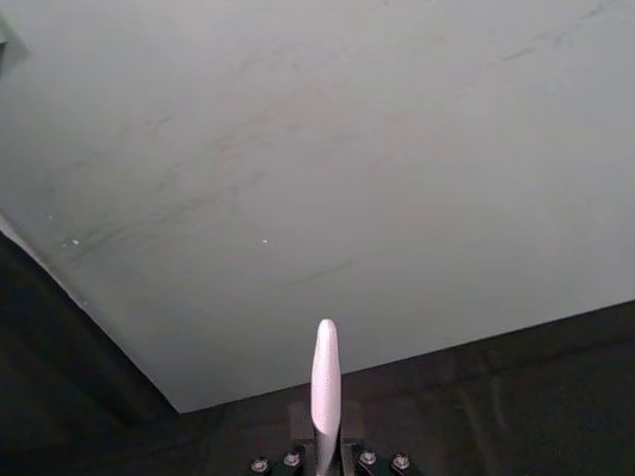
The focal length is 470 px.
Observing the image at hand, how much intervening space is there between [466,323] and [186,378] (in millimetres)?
566

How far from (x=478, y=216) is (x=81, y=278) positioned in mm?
708

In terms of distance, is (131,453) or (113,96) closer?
(131,453)

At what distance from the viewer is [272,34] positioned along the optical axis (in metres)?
0.598

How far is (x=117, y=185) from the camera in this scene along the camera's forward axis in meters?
0.745

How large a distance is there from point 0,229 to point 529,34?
87.7cm

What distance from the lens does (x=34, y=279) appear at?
0.819 metres

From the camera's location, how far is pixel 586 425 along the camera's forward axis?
31.4 cm

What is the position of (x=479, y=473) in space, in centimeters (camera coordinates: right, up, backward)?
(11.0, -16.0, -32.3)

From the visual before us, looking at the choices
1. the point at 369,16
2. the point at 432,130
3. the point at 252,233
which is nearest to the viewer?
the point at 369,16

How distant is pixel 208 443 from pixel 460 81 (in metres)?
0.515

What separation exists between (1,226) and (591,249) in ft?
3.170

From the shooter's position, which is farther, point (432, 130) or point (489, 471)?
point (432, 130)

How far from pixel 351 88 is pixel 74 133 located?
430mm

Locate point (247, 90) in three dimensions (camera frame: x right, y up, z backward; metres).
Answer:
(-0.096, 0.202, -0.639)

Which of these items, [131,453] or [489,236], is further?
[489,236]

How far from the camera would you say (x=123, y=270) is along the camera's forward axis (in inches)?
32.95

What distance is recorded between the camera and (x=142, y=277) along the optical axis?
838 mm

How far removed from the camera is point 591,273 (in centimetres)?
71.2

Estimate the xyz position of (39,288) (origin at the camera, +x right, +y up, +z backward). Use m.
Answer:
(-0.505, -0.091, -0.824)

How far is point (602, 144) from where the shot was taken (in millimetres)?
614

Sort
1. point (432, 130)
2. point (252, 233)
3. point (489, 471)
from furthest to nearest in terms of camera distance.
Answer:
point (252, 233), point (432, 130), point (489, 471)

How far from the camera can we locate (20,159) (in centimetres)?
74.4
